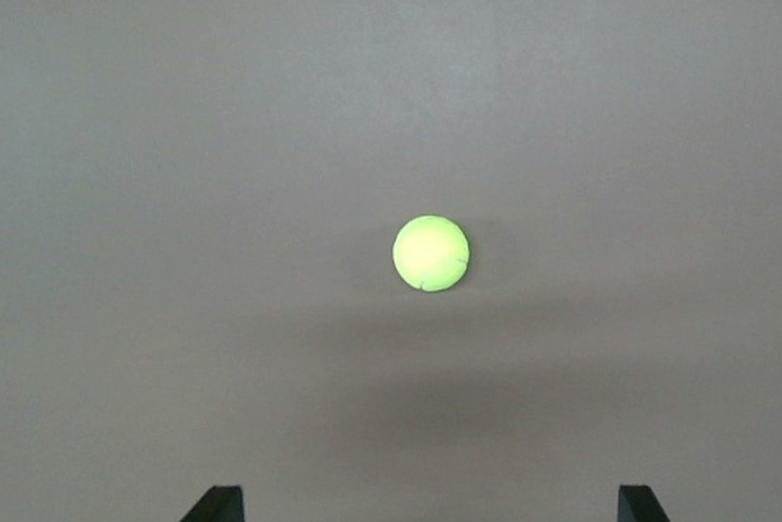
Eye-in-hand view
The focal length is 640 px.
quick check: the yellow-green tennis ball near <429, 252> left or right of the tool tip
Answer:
left
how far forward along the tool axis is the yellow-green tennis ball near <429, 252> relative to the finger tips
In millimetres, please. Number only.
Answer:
382
